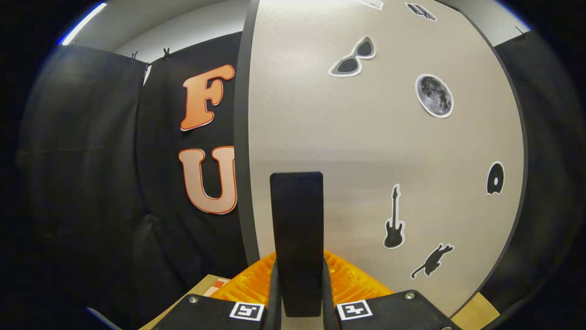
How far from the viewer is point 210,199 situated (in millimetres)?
754

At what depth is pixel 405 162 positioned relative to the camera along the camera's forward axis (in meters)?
0.166

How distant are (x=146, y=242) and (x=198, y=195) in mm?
391

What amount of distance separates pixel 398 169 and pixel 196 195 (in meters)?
0.799

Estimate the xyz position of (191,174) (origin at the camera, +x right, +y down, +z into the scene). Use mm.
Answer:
(-434, 41, 761)

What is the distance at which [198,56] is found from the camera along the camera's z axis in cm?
75.0

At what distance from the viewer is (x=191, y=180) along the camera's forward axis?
2.499ft

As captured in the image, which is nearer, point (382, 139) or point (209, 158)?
point (382, 139)

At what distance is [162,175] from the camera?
0.765 meters

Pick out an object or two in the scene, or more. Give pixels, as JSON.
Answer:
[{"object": "black disc", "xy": [495, 178]}, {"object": "round grey moon", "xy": [434, 95]}, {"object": "black cloth booth wall", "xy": [107, 187]}, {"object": "black leaping cat", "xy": [431, 260]}, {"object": "pale grey matte cabinet door", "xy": [377, 145]}, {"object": "black electric guitar", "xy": [393, 218]}]

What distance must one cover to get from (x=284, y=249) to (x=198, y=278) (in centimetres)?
95.5

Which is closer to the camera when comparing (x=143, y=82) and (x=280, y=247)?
(x=280, y=247)

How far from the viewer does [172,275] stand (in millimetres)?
682

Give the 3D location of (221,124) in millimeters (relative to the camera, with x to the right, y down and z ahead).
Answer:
(-286, -189, 741)

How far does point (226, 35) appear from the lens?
2.400 ft

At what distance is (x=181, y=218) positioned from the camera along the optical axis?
0.772m

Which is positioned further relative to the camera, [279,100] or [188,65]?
[188,65]

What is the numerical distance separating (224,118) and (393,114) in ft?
2.300
